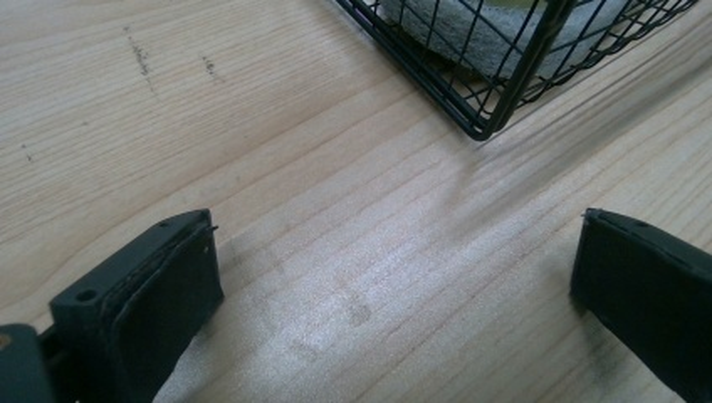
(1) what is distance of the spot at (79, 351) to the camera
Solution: 0.052 meters.
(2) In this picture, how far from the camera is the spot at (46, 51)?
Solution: 0.136 meters.
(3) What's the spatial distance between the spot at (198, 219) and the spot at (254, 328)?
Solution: 0.034 meters.
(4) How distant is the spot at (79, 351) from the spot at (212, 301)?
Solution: 0.035 meters.
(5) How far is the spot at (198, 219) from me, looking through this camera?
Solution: 0.078 meters.
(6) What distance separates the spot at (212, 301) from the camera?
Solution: 0.087 meters.
